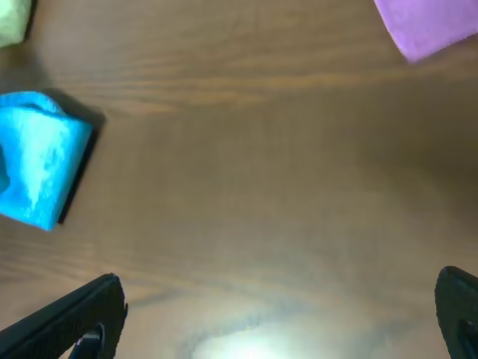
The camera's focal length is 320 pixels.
is the blue cloth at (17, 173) on the gripper's right side
Reply YES or NO.
NO
Robot self-check: advance 10 cm in gripper direction; still short of the blue cloth? Reply YES or NO.
YES
